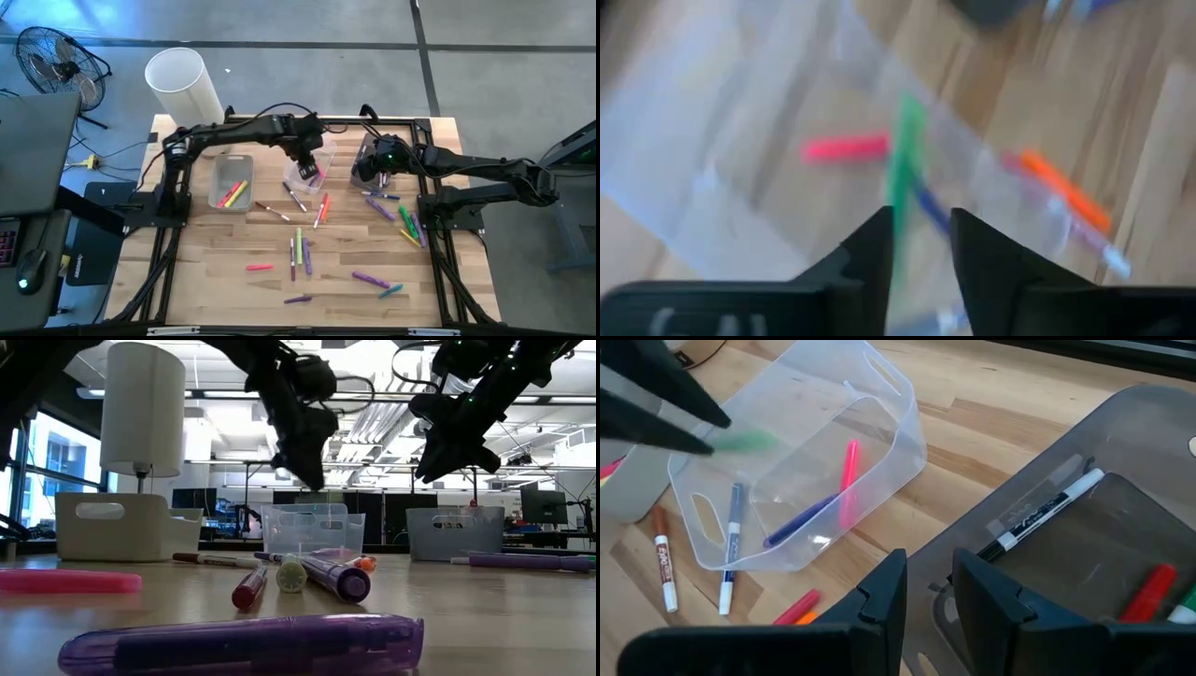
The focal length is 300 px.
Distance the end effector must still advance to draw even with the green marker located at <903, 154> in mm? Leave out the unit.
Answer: 114
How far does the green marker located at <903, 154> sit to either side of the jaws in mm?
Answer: left 8
